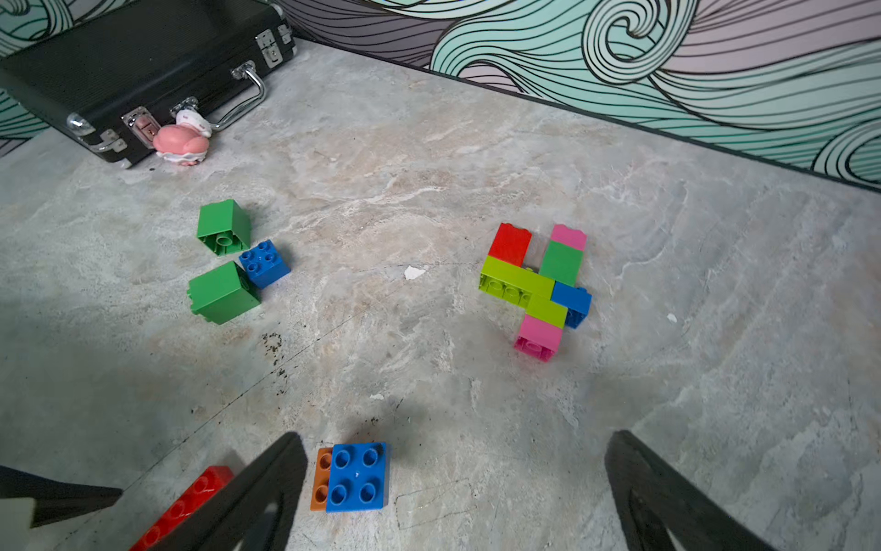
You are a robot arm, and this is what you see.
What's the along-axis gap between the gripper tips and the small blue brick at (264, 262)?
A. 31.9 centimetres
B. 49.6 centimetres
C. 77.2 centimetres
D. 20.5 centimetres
D.
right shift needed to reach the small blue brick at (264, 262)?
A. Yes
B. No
B.
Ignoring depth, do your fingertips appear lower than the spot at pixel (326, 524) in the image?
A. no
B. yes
A.
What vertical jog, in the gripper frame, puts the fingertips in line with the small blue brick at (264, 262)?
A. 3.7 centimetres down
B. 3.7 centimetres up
A.
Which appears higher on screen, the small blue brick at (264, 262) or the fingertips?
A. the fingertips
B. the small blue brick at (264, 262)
B.
